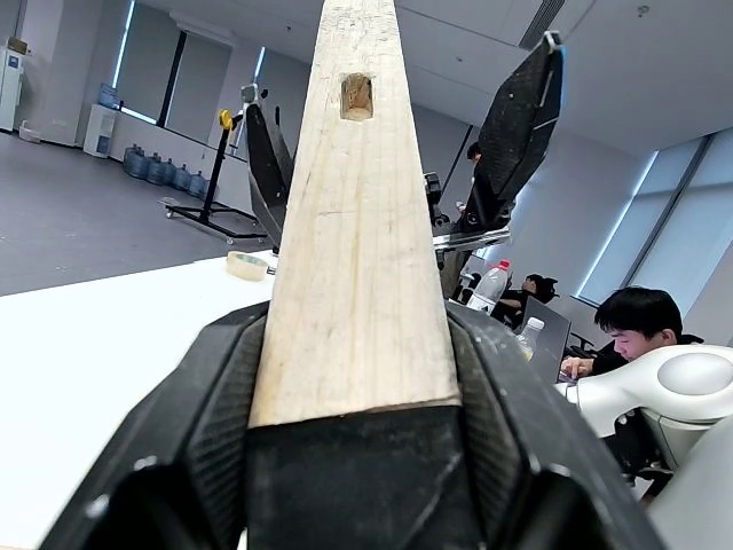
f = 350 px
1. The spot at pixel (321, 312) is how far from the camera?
0.079 meters
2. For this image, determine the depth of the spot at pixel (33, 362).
0.421 meters
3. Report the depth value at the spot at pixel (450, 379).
0.070 meters
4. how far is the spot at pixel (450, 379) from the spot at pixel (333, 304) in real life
0.031 meters
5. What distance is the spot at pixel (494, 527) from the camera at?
0.059 meters
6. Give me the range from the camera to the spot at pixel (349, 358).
0.073 meters
